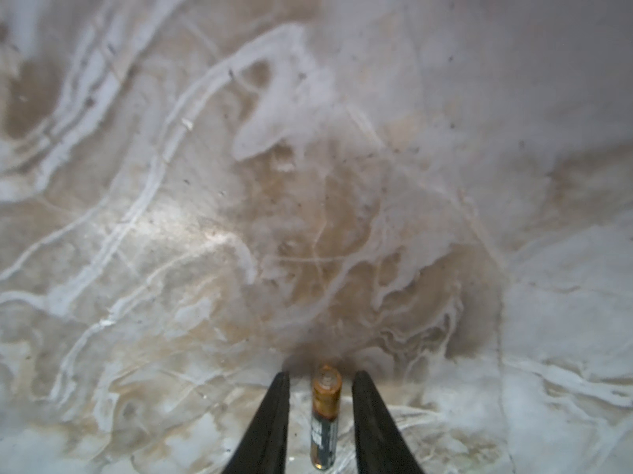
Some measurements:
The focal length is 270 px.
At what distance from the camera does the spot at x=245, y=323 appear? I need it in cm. 8.7 cm.
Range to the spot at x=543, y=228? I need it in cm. 7.7 cm.
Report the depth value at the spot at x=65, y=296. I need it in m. 0.081 m.
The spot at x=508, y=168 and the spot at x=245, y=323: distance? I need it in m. 0.087 m.
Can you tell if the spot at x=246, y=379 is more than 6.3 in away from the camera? No.
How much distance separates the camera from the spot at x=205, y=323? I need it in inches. 3.4 in.
